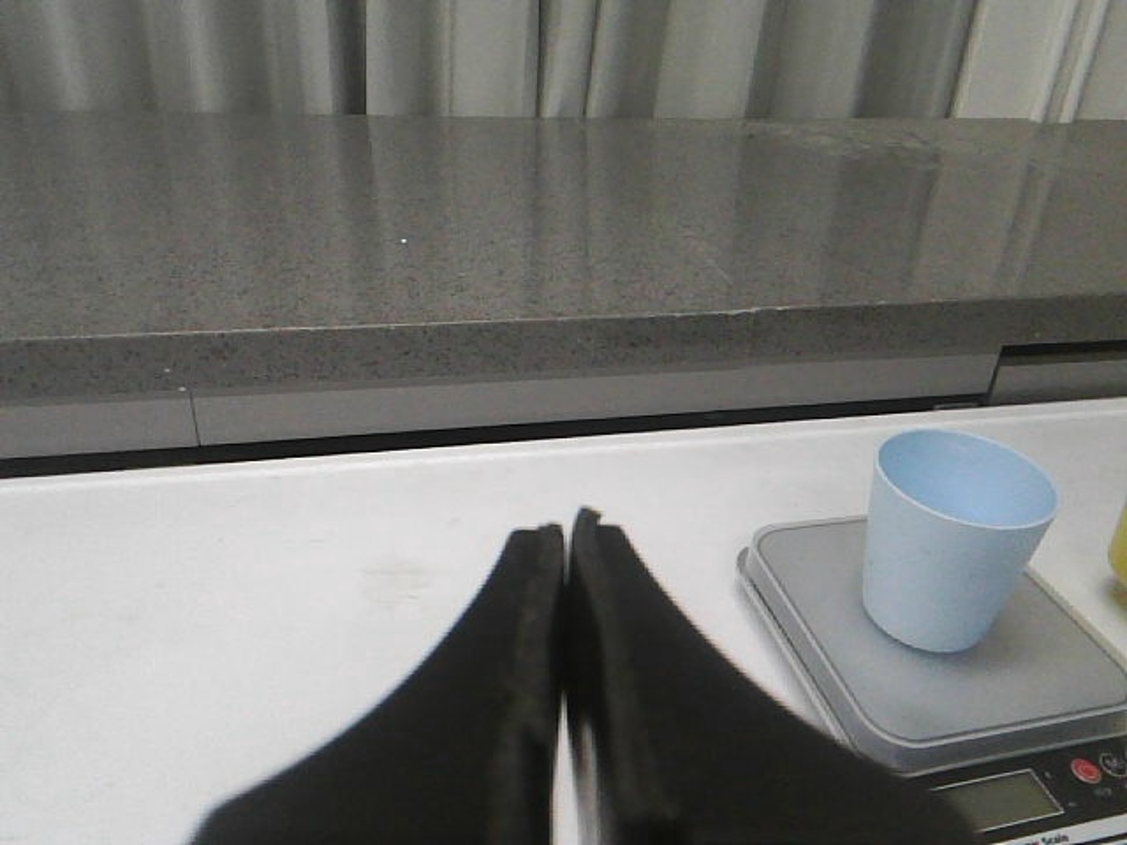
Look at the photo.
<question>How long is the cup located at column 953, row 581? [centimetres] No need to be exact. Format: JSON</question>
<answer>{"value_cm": 10}</answer>
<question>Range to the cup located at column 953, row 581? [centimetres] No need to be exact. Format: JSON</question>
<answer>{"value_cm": 37}</answer>
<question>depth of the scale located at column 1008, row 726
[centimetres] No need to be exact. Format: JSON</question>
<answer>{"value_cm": 37}</answer>
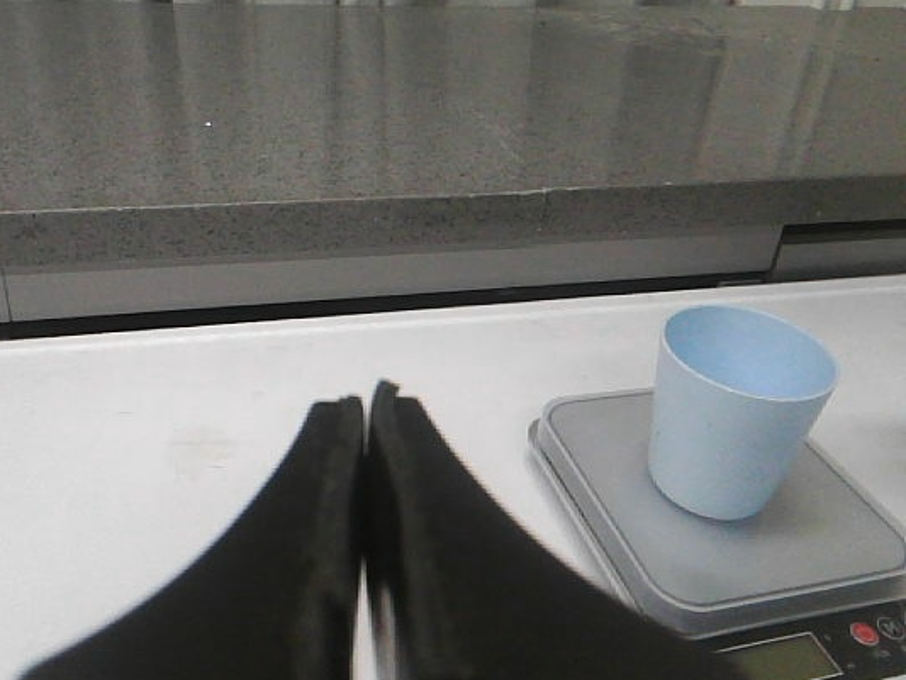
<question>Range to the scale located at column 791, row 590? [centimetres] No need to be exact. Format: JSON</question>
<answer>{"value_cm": 37}</answer>
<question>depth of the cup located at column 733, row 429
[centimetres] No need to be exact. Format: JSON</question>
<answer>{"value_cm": 37}</answer>
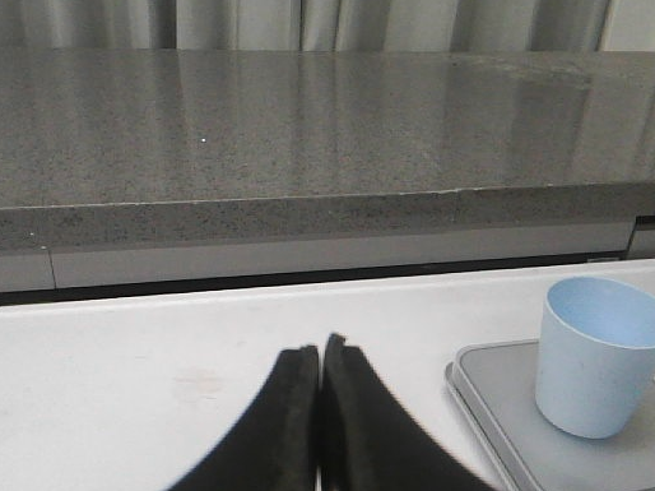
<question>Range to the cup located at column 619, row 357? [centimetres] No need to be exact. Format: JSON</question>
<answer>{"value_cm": 36}</answer>
